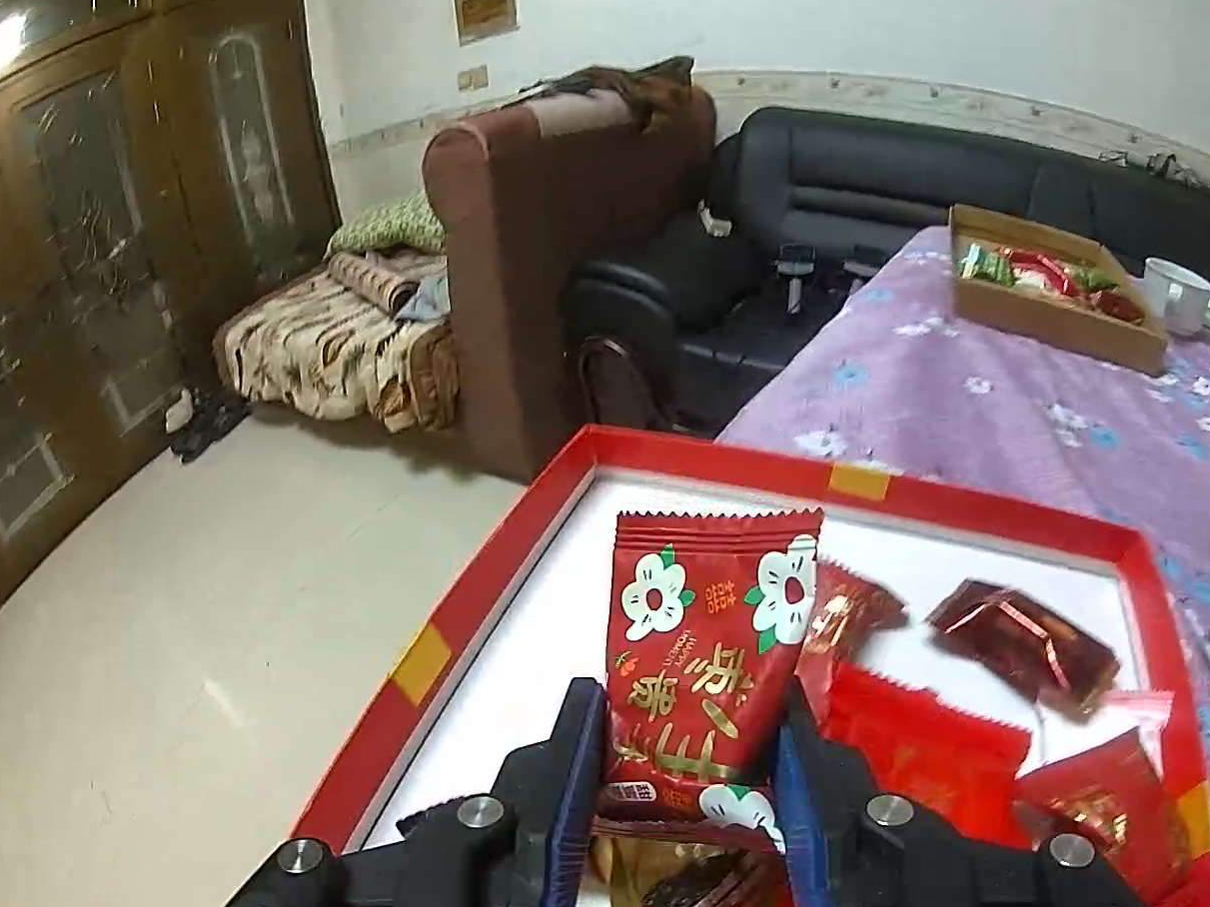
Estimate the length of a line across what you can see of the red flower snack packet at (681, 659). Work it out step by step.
Actual size ≈ 3.3 cm
Edge pixels: (605, 653), (795, 668)
Apparent size = √((795 − 605)² + (668 − 653)²) = 191 px
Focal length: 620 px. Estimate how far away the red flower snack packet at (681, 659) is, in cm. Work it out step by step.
Distance = focal length × actual size ÷ apparent size = 620 × 3.3 ÷ 191 = 10.7 cm
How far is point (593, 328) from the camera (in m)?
1.349
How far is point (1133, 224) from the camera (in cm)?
107.7
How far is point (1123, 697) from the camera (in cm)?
16.8
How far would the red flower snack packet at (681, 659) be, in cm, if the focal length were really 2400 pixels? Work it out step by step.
Distance = focal length × actual size ÷ apparent size = 2400 × 3.3 ÷ 191 = 41.5 cm
